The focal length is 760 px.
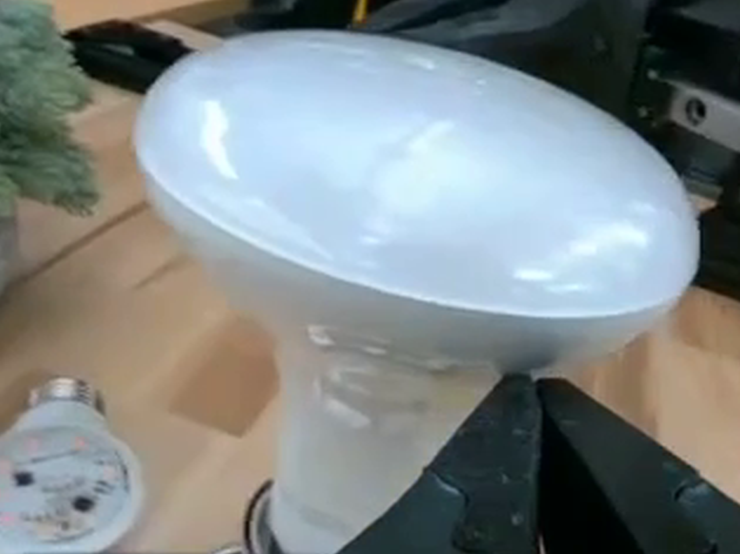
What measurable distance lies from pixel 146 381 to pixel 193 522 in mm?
73

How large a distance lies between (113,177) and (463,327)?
38.2 centimetres

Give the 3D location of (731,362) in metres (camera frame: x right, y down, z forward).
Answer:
(0.206, 0.049, 0.414)

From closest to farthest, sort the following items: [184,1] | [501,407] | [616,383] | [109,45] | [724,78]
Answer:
1. [501,407]
2. [724,78]
3. [616,383]
4. [109,45]
5. [184,1]

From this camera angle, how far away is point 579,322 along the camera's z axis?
4.29 inches

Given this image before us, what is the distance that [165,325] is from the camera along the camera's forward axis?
342 mm

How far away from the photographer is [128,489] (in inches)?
9.13

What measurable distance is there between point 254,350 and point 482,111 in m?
0.23

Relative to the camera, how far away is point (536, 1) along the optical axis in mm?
179

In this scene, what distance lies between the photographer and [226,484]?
0.898 feet

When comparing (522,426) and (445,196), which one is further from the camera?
(445,196)

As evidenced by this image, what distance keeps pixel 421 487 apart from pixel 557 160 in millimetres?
71

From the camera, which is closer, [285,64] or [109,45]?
[285,64]

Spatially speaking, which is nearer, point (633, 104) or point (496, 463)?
point (496, 463)

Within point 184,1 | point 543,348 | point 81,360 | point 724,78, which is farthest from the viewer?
point 184,1

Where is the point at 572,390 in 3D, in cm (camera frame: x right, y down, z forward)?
(2.6, 1.5, 9.5)

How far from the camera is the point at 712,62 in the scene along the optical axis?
17.6 centimetres

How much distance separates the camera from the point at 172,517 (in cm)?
25.8

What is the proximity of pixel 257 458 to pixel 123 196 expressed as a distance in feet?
0.68

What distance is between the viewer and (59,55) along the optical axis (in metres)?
0.31

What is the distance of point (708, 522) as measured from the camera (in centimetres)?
6.1

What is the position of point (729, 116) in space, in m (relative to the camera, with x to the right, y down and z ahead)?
(0.084, -0.038, 0.170)

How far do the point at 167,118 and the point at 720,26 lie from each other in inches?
5.08
